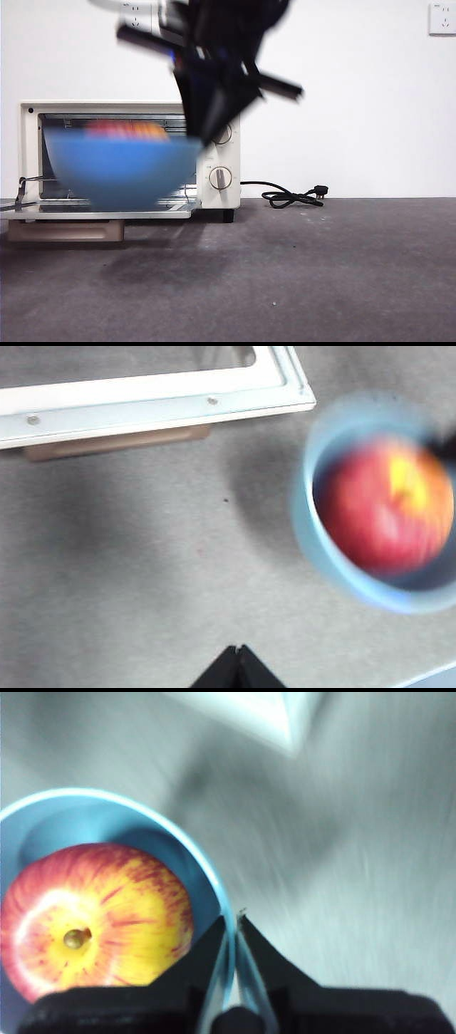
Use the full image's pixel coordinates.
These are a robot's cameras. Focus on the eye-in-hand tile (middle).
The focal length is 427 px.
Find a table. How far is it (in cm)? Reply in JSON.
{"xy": [116, 590], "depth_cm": 30.1}
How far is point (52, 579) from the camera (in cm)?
29.0
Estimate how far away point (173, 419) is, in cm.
30.8
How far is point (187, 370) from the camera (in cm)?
36.9
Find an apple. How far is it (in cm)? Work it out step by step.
Pixel: (387, 507)
Opposite edges: (354, 448), (423, 564)
Apparent size = sqrt((423 - 354)^2 + (564 - 448)^2) = 135 px
Real size: about 8.9 cm
Depth = focal length * real size / apparent size = 427 * 8.9 / 135 = 28.2 cm
